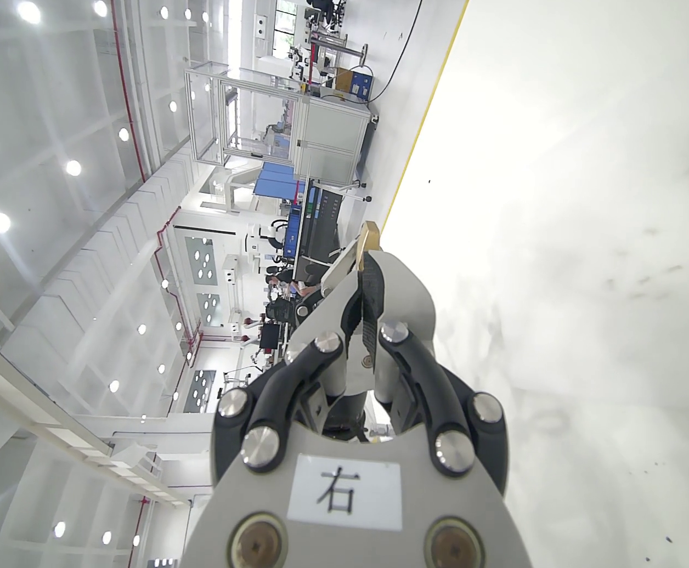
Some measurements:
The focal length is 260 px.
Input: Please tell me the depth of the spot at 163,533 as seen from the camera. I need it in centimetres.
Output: 432.1 centimetres
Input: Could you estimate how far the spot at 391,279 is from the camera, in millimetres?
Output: 105 millimetres
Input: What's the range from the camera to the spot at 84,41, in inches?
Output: 96.6 inches
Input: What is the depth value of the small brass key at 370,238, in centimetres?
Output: 17.3 centimetres
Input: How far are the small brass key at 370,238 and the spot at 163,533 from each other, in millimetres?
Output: 6788 millimetres
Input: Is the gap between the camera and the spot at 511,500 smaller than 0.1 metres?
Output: no
